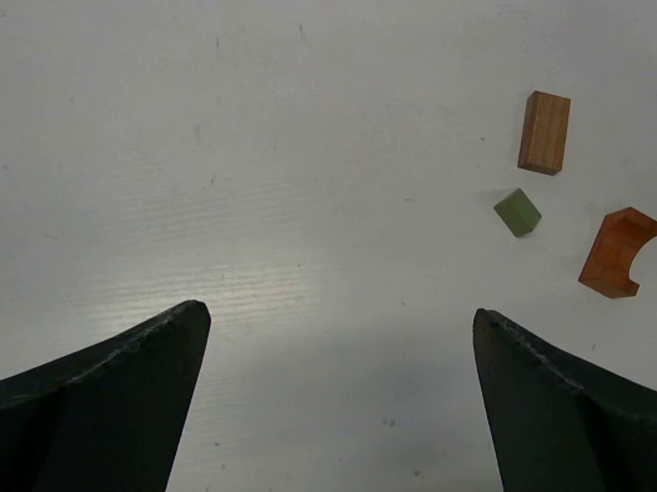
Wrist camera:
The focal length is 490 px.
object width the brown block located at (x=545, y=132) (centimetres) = 3.2
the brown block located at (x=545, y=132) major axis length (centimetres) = 6.1
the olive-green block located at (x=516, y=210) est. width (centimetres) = 2.5
